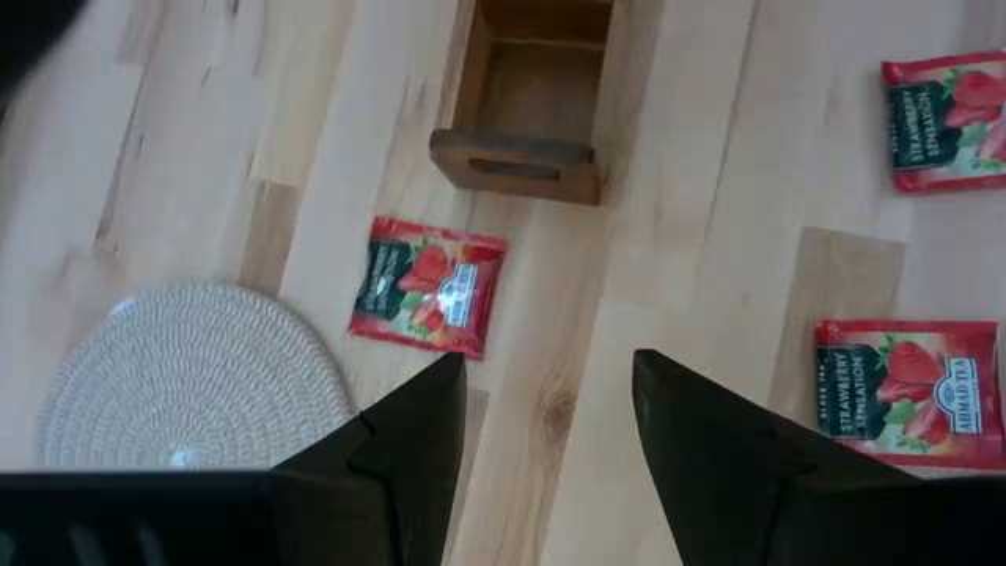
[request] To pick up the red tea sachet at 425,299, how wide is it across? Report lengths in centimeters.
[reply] 7.0 centimeters
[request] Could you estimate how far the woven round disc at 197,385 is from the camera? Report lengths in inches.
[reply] 11.0 inches
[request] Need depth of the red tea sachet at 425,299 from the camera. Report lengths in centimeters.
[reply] 26.8 centimeters
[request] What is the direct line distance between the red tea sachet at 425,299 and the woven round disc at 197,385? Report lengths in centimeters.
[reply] 13.8 centimeters
